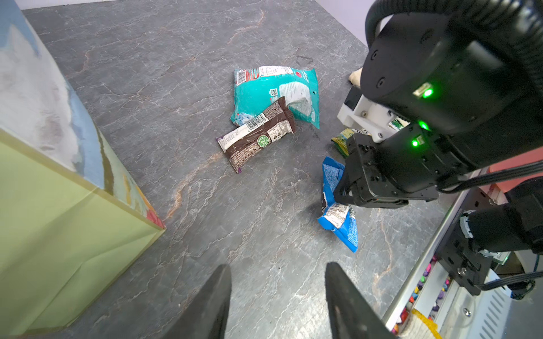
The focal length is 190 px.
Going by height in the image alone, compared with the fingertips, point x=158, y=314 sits lower.
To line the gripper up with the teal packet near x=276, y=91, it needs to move 6 millimeters right.
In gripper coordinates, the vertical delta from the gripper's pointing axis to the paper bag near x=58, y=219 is 15 millimeters up.
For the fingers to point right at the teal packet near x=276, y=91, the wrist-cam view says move up.
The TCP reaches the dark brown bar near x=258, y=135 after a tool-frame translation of 21 millimeters left, 2 millimeters up and 206 millimeters forward.
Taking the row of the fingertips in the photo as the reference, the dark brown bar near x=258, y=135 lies above it.
